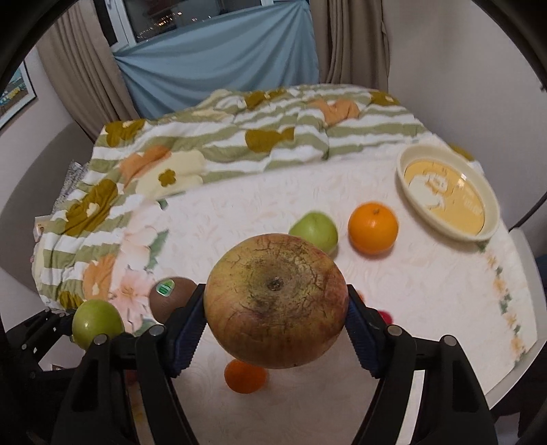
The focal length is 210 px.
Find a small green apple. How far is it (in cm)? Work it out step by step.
Pixel: (314, 229)
Opposite edges: (299, 219), (338, 240)
Apparent size = √((338 − 299)² + (240 − 219)²) = 44 px
Actual size ≈ 4.6 cm
Depth = focal length × actual size ÷ apparent size = 210 × 4.6 ÷ 44 = 22.0 cm
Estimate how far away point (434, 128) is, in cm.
73.5
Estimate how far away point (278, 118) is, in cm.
77.8
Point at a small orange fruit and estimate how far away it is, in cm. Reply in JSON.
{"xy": [244, 375], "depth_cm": 15.0}
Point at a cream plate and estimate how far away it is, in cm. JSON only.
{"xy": [444, 223], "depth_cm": 18.9}
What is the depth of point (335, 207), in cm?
26.9
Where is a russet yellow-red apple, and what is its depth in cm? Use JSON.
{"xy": [275, 305], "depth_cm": 8.1}
